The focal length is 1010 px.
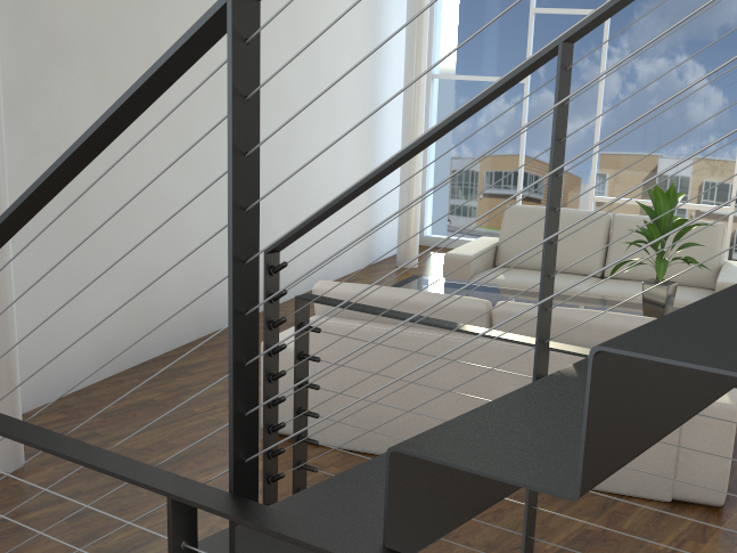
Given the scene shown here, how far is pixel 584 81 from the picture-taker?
7.36 meters

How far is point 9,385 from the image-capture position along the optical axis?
3163 millimetres

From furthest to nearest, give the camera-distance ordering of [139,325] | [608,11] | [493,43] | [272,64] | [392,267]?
[493,43], [392,267], [272,64], [139,325], [608,11]

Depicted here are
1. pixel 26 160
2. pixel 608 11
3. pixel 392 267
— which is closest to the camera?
pixel 608 11

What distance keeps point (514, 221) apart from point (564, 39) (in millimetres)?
4036

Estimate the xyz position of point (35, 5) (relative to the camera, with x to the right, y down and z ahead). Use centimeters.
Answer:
(-114, -93, 365)

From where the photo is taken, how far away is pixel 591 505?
3047 mm

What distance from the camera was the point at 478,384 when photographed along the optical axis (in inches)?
128

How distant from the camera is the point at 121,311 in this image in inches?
168

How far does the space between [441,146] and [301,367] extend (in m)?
5.41

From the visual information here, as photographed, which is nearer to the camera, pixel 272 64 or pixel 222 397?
pixel 222 397

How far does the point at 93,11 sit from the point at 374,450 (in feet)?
6.44

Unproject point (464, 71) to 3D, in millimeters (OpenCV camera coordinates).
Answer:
(720, -1527, 7660)

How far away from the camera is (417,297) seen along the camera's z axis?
3.35 meters

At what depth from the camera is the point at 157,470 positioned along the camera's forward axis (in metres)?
1.40

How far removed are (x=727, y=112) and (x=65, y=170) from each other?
20.9 ft

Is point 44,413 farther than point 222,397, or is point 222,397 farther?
point 222,397

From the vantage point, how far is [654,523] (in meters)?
2.92

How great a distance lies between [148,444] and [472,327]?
1616 mm

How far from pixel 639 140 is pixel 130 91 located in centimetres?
640

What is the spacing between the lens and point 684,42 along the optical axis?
707cm

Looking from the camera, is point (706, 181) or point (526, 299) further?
point (706, 181)

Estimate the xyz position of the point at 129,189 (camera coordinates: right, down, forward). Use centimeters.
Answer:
(-98, -35, 426)
